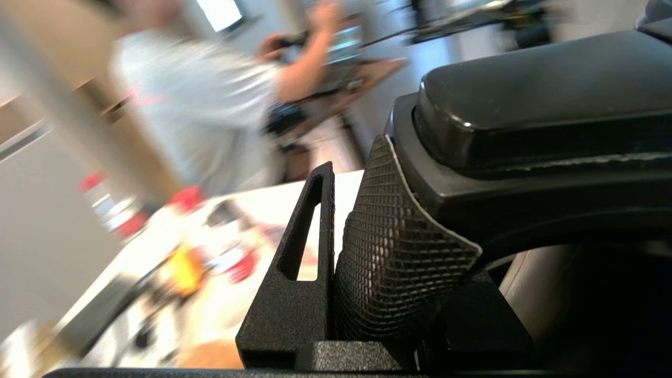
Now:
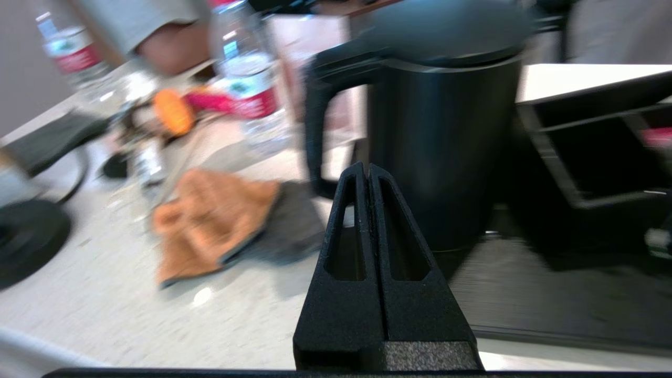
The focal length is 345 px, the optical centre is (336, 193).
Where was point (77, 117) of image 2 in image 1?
[118, 284]
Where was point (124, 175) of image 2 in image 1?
[150, 344]
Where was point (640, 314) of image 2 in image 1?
out of view
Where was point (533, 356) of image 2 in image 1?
out of view
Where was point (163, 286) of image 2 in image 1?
out of view
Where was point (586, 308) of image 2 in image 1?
out of view
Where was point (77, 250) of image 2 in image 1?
out of view
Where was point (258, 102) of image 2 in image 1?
[238, 266]
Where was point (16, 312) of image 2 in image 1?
out of view
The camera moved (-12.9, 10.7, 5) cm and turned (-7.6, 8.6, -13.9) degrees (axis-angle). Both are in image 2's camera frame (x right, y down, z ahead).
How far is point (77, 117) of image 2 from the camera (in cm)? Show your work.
Match in image 1: (118, 284)
Lens distortion: small
With the camera's turn undone = (118, 284) rotated by (7.6, -8.6, 13.9) degrees = (30, 178)
Parallax in y = 178 - 117 = 61 px
Pixels from centre = 178 - 193 = -15 px
Depth = (focal length * move down - pixels from centre * move ahead) / parallax = (345 * 10.7 - (-15) * 5) / 61 = (3691.5 - (-75)) / 61 = 3766.5 / 61 = 61.7 cm
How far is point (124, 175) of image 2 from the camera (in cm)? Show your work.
Match in image 1: (150, 344)
Lens distortion: small
With the camera's turn undone = (150, 344) rotated by (7.6, -8.6, 13.9) degrees = (58, 248)
Parallax in y = 248 - 175 = 73 px
Pixels from centre = 248 - 193 = 55 px
Depth = (focal length * move down - pixels from centre * move ahead) / parallax = (345 * 10.7 - 55 * 5) / 73 = (3691.5 - 275) / 73 = 3416.5 / 73 = 46.8 cm
